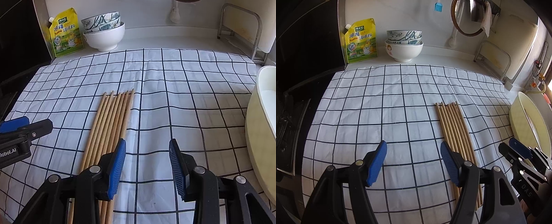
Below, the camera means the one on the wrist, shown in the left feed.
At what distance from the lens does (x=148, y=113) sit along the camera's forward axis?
225 mm

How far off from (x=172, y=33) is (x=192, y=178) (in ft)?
1.698

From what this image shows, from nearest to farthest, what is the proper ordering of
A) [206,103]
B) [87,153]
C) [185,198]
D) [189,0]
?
[185,198], [87,153], [206,103], [189,0]

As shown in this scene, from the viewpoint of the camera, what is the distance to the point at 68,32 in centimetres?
41.1

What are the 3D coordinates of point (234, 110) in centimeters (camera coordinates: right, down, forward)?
(17.3, -0.3, 20.7)

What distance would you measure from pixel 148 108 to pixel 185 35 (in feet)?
1.307

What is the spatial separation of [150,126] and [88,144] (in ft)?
0.313

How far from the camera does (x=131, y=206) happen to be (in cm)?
13.5

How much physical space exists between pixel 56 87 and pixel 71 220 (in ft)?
0.966

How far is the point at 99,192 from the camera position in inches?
2.51

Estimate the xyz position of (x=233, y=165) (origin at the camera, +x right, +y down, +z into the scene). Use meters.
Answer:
(0.128, 0.073, 0.147)

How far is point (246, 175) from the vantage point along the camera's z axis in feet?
0.431

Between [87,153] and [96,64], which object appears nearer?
[87,153]

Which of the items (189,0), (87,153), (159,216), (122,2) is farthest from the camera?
(122,2)

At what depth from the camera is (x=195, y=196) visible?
0.062 m

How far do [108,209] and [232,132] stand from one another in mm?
206

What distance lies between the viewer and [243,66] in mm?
279

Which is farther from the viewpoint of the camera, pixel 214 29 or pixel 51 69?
pixel 214 29

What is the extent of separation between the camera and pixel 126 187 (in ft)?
0.495

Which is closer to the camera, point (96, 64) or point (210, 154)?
point (210, 154)

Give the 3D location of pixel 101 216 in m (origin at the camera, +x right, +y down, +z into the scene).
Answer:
(-0.044, 0.120, 0.124)

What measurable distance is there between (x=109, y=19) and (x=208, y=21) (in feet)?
1.251

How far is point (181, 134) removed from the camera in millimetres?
187
